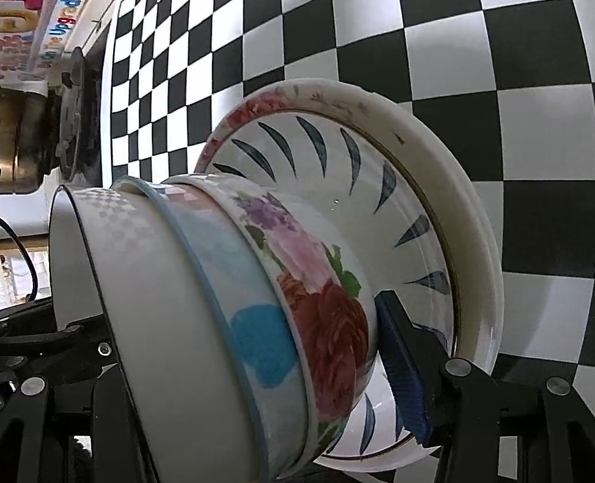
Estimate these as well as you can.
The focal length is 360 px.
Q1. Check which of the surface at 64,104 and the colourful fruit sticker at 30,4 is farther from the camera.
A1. The surface at 64,104

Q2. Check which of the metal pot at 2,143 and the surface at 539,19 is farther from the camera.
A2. The metal pot at 2,143

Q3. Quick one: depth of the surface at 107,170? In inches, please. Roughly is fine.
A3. About 17 inches

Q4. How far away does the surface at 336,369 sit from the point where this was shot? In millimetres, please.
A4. About 92 millimetres

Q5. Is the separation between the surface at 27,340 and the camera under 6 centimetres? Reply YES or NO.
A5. NO

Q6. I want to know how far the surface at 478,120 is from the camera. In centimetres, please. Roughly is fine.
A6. About 12 centimetres

